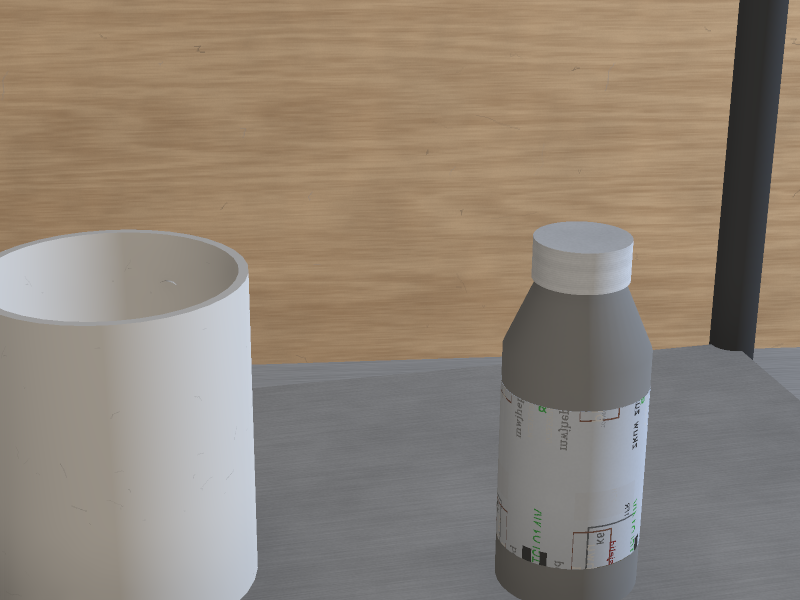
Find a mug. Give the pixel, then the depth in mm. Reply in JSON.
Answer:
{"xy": [126, 419], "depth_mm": 427}

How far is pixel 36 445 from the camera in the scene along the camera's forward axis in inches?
17.03

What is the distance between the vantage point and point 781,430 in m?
0.592

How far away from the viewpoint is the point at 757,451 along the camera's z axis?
22.64 inches

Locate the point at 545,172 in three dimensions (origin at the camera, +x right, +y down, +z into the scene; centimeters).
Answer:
(9.6, -8.4, 98.8)

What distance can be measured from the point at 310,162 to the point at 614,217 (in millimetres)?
207

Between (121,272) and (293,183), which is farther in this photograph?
(293,183)

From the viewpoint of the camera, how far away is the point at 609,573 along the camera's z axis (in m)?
0.470

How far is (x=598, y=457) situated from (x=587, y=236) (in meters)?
0.067

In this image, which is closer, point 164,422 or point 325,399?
point 164,422

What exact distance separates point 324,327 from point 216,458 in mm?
565

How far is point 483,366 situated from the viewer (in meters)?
0.649

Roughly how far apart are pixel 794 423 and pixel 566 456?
18.1 centimetres

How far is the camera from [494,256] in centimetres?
100.6

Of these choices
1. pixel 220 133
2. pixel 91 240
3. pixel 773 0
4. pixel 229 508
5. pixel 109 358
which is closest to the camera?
pixel 109 358

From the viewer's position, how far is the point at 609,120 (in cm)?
98.0

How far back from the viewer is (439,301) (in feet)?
3.328

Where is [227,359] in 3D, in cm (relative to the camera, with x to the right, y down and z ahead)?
(-5.1, 1.8, 44.4)
